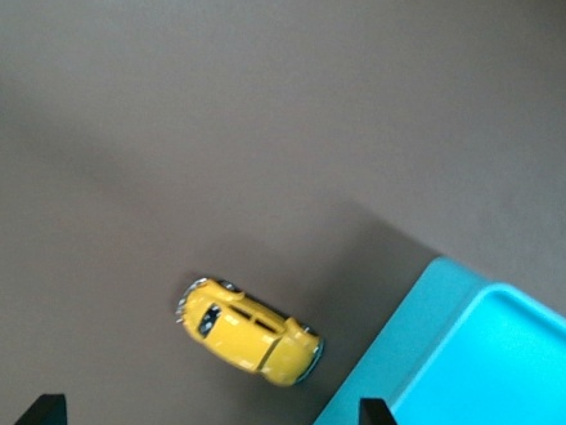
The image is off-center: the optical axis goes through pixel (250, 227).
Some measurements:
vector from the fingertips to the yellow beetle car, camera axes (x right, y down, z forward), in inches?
(0.4, 0.6, 7.6)
